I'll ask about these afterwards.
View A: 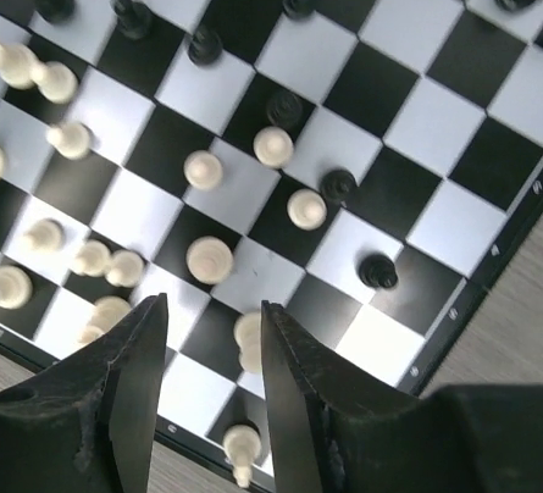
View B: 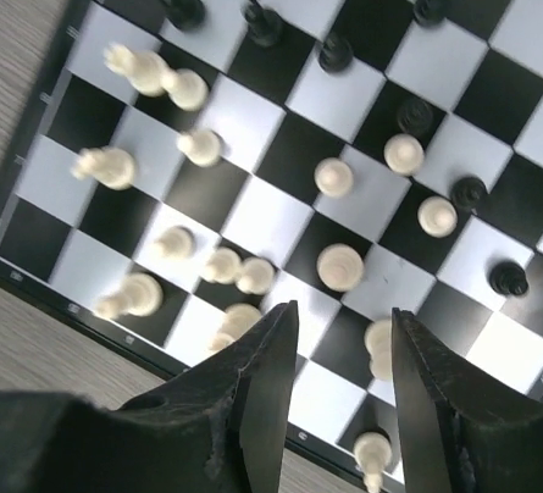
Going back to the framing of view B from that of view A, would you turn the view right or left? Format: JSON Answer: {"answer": "left"}
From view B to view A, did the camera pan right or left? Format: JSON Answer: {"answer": "right"}
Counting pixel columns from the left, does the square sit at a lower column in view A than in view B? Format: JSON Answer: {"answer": "yes"}
